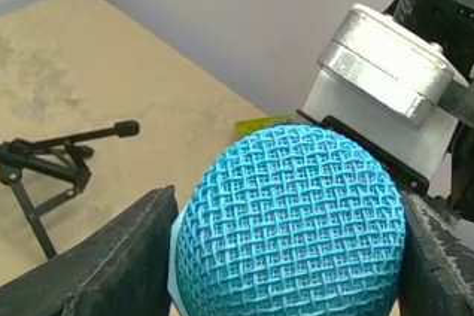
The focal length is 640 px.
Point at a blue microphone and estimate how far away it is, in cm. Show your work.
Location: (289, 227)
Opposite edges: (171, 294), (404, 225)
Span in pixels = √((404 − 171)² + (294 − 225)²) = 243 px
Actual span ≈ 4.8 cm
Depth = focal length × actual span ÷ span in pixels = 640 × 4.8 ÷ 243 = 12.6 cm
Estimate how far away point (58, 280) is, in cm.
9.1
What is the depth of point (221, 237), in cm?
12.1
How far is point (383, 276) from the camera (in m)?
0.121
